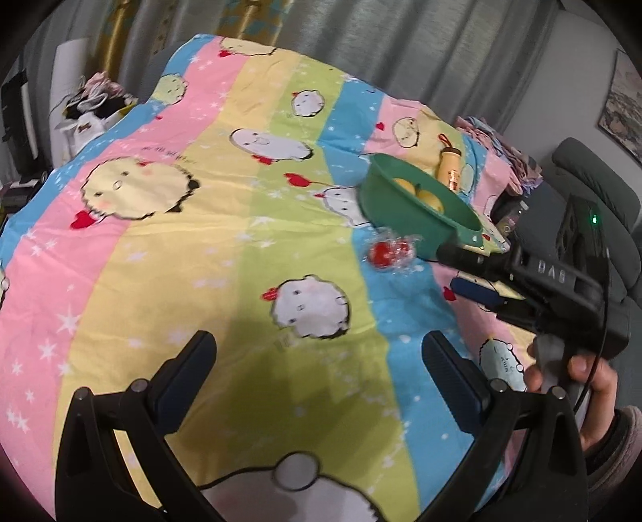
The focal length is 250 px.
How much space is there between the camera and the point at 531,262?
10.7 centimetres

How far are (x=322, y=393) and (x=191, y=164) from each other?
32.0cm

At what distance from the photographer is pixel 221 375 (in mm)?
134

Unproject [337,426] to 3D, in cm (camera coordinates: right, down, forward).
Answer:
(1.0, 10.6, 13.4)

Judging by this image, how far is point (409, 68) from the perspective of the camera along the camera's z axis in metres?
0.816

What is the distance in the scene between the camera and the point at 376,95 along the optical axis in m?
0.548

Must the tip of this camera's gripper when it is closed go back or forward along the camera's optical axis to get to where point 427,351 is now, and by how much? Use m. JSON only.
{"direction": "back", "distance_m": 0.028}

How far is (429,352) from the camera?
0.329 ft

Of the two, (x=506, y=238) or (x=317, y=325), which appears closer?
(x=317, y=325)

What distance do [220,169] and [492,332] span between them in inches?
17.05

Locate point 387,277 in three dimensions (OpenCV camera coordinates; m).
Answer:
(0.074, 0.016, 0.270)

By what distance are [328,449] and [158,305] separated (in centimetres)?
15.3

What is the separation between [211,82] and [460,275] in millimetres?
638

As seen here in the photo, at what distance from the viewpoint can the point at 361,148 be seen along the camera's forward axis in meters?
0.591

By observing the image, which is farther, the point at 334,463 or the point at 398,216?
the point at 398,216

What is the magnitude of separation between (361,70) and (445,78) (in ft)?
1.604

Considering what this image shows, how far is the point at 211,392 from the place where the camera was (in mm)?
124

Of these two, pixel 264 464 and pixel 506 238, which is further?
pixel 506 238

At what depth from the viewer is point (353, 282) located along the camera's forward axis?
0.246 meters

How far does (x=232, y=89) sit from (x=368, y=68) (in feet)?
2.210

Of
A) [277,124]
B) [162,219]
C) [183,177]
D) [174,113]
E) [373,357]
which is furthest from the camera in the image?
[277,124]

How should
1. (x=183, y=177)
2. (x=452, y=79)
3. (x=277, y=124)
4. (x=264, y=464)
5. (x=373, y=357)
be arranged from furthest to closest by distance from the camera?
(x=452, y=79) → (x=277, y=124) → (x=183, y=177) → (x=373, y=357) → (x=264, y=464)

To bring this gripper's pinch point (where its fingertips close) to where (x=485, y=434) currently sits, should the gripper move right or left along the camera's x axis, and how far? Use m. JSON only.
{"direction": "right", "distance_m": 0.044}

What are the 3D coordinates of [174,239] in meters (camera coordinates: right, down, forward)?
(-0.136, -0.021, 0.198)

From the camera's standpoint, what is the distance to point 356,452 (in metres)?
0.122

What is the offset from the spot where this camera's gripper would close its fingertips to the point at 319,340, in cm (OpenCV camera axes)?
(-0.1, 2.3, 4.7)

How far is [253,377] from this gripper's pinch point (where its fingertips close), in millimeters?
59
